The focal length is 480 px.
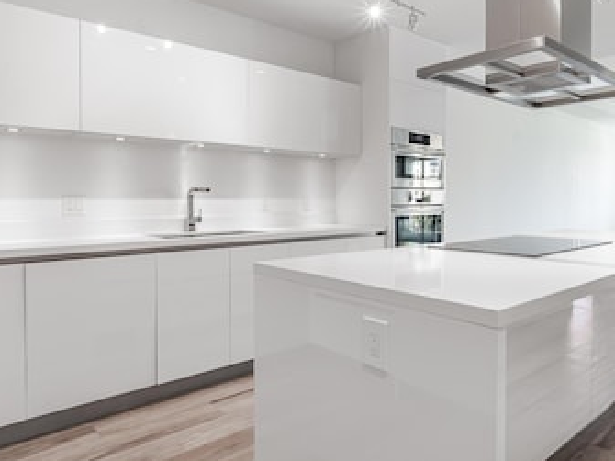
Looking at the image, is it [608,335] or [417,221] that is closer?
[608,335]

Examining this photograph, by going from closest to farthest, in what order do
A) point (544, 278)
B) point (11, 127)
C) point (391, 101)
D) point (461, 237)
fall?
point (544, 278), point (11, 127), point (391, 101), point (461, 237)

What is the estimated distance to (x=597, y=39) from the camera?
3.82m

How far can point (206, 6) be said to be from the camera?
10.9 ft

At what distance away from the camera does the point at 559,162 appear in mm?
6880

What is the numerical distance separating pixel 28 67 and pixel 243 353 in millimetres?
1928

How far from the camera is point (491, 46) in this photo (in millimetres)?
2208

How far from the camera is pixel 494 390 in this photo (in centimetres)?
100

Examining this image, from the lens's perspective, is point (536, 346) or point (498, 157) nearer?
point (536, 346)

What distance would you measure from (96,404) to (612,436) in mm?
2449

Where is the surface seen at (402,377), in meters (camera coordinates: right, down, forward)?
(0.24, 0.36, 1.20)

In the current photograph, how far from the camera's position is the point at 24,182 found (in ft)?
8.89

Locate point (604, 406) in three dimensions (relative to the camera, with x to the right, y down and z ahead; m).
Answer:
(1.29, 0.76, 2.03)

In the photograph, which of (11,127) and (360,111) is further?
(360,111)

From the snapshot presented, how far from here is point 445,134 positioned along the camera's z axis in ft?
14.1

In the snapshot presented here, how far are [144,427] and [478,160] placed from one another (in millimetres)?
4285

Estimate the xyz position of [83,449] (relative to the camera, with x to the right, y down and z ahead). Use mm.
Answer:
(-977, 956, 2234)

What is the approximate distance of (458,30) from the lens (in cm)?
372

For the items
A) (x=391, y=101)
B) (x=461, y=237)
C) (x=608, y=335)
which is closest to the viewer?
(x=608, y=335)

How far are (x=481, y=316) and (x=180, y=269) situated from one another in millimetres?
1988

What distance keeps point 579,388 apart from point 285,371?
1.12 m

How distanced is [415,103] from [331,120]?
751mm

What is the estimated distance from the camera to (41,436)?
92.9 inches
